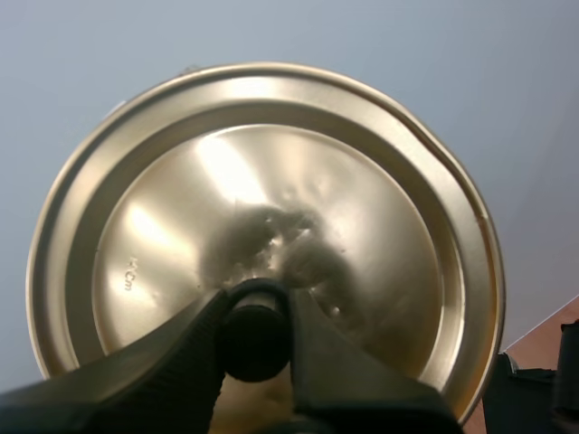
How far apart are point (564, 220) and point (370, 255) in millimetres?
464

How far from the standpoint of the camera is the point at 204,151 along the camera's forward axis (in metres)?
0.15

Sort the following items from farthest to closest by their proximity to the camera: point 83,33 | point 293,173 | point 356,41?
point 356,41, point 83,33, point 293,173

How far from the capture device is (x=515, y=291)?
0.51m

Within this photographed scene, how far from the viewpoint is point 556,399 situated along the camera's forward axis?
19.7cm

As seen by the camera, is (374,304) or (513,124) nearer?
(374,304)

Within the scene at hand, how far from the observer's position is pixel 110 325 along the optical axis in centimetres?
15.4

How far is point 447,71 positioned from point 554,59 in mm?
126

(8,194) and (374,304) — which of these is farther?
(8,194)

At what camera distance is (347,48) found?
322 mm

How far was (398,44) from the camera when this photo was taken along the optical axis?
0.33 m

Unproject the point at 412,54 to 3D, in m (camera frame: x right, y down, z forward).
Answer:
(0.113, -0.156, 0.338)

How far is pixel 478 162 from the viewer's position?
405 mm

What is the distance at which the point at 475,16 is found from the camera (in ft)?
1.10

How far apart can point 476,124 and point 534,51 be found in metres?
0.09

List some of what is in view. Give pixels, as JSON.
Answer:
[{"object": "gold lid", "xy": [263, 227]}]

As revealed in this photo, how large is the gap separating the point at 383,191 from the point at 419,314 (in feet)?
0.18

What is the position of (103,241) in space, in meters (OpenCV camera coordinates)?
(-0.084, 0.011, 0.153)
